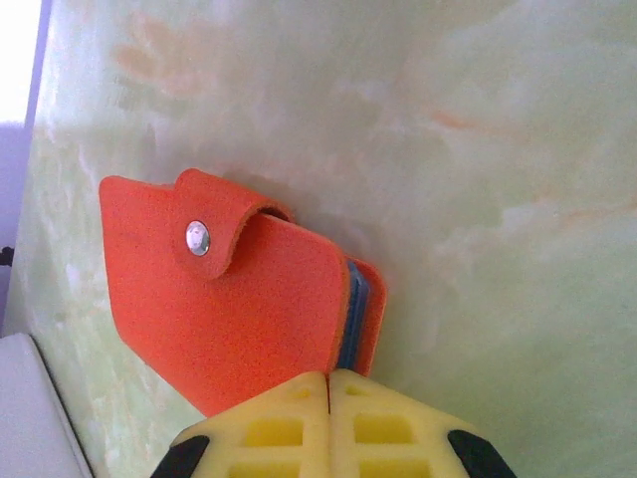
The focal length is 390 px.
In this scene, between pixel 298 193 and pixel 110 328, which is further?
pixel 110 328

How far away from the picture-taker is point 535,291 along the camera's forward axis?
7.3 cm

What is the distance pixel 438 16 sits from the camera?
0.08 metres

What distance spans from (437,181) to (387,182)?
0.039 ft

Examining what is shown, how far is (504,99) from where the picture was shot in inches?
2.83

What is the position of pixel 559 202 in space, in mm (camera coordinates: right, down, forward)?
(43, -7, 68)

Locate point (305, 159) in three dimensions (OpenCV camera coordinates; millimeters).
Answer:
(-4, -21, 103)

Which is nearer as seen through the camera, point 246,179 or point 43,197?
point 246,179

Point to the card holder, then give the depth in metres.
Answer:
[239,309], 0.105 metres

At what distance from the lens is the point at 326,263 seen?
0.283ft

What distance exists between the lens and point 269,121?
11.0 centimetres

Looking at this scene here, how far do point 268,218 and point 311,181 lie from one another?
16 millimetres

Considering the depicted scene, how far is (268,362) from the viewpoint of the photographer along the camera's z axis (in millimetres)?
101

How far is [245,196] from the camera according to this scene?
101 millimetres

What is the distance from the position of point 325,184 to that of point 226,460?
6.5 cm

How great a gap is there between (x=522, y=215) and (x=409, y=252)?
0.081ft

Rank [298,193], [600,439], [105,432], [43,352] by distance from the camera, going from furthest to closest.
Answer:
[43,352] → [105,432] → [298,193] → [600,439]

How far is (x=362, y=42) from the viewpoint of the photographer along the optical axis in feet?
0.29
